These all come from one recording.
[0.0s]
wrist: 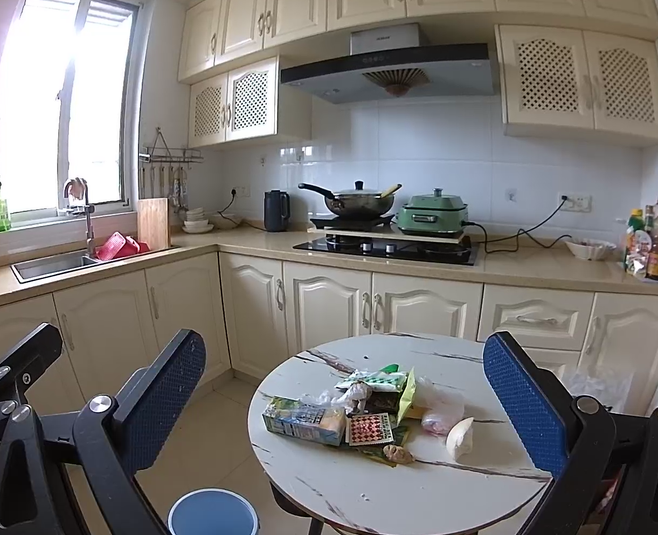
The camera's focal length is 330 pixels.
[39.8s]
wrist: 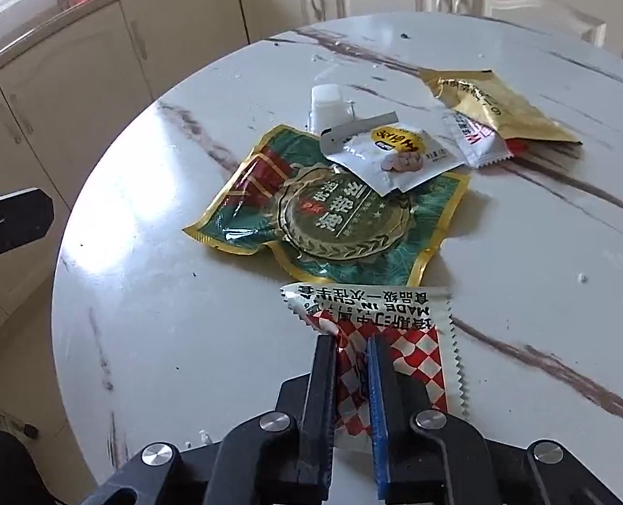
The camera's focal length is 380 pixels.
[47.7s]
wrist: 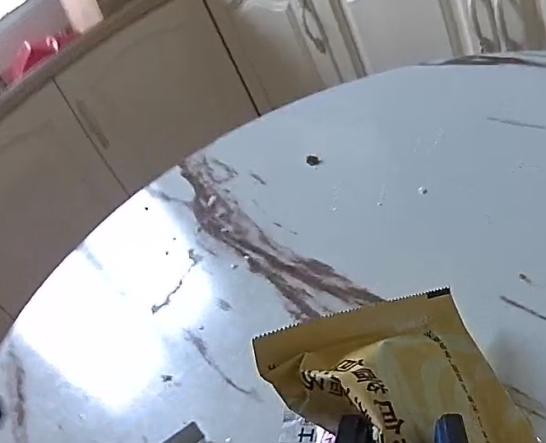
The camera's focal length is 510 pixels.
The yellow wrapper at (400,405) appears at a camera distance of 11.2 centimetres.
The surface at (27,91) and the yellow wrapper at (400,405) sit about 117.6 centimetres from each other.
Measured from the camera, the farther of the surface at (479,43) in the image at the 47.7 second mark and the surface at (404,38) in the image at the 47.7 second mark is the surface at (404,38) in the image at the 47.7 second mark.
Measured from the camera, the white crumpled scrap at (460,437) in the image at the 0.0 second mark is 39.6 centimetres away.
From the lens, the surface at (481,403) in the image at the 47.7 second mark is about 12.1 centimetres away.
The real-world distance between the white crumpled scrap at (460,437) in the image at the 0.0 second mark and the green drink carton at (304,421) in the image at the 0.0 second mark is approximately 22.6 centimetres.
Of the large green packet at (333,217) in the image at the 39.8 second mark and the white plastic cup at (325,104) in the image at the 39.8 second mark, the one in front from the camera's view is the large green packet.
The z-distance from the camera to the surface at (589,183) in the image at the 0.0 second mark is 118.9 centimetres.
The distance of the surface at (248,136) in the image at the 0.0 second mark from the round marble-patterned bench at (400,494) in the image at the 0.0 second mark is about 176.4 centimetres.
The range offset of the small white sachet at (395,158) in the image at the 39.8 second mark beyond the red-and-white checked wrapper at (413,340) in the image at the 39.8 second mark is 5.3 centimetres.
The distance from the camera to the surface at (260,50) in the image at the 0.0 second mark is 141.1 centimetres.
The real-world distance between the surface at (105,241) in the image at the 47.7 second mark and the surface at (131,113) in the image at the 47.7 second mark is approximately 94.5 centimetres.
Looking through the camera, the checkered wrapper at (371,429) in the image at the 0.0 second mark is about 46.6 centimetres away.
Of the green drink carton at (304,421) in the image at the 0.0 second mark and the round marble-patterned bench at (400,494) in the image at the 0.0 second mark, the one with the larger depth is the green drink carton.
